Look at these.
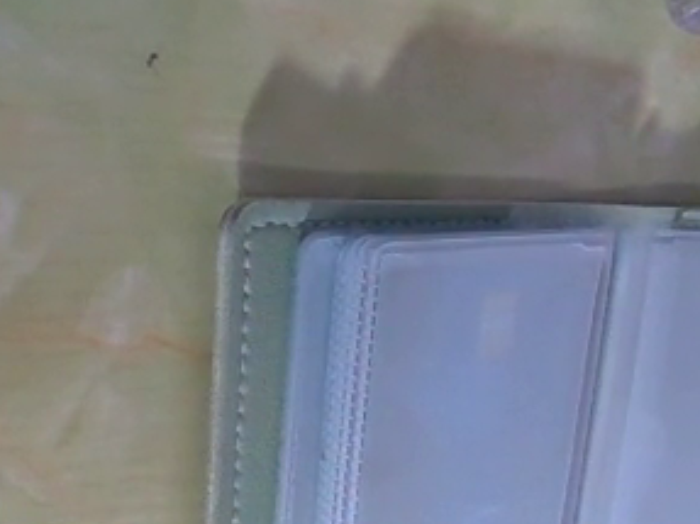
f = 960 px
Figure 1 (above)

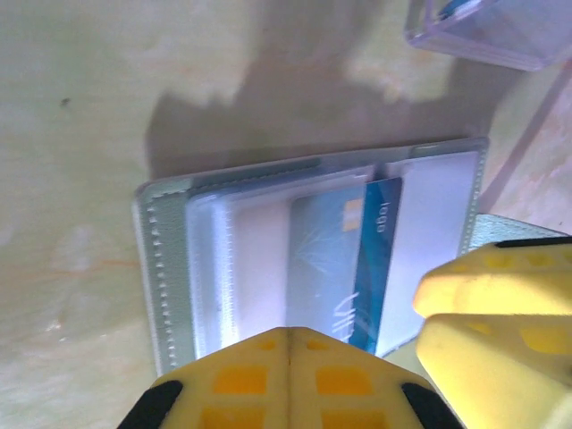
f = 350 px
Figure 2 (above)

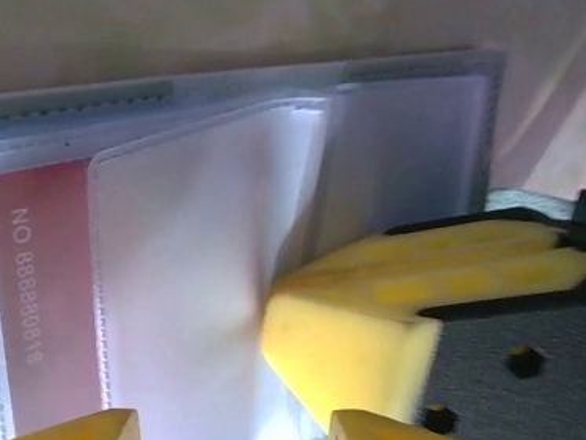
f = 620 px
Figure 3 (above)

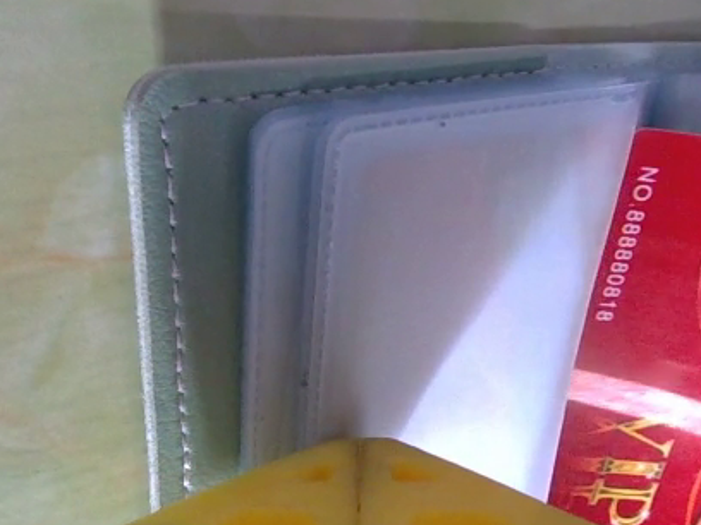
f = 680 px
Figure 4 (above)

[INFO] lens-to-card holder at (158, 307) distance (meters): 0.08
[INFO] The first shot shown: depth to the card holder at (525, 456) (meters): 0.17
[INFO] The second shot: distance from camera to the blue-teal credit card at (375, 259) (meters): 0.14
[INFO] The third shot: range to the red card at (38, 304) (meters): 0.10
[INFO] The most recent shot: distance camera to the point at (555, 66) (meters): 0.09
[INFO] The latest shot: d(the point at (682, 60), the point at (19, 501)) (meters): 0.12
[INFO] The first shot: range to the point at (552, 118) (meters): 0.18
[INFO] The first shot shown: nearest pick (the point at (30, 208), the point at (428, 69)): point at (30, 208)
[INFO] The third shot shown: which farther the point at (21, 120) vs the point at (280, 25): point at (280, 25)
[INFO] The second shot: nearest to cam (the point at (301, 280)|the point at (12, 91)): point at (12, 91)
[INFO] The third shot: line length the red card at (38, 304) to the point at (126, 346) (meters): 0.02
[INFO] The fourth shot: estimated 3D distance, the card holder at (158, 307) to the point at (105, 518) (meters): 0.03
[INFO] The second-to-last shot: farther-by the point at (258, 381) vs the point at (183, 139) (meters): 0.03
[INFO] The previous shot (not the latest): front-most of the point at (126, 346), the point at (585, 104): point at (126, 346)
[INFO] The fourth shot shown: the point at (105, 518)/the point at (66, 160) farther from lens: point at (105, 518)
